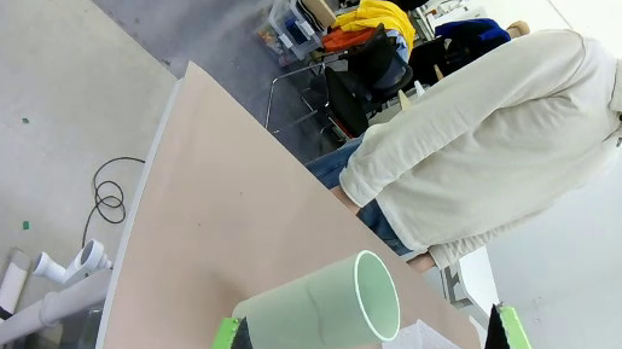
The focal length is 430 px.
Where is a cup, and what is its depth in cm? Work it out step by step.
Position in the image: (312, 313)
Edge pixels: (304, 276), (334, 348)
Size in pixels = sqrt((334 - 304)^2 + (348 - 276)^2) = 78 px
Actual size ≈ 7.5 cm
Distance = focal length * actual size / size in pixels = 430 * 7.5 / 78 = 41.3 cm
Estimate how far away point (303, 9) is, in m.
2.730
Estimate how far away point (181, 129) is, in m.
0.478
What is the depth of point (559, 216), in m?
3.274
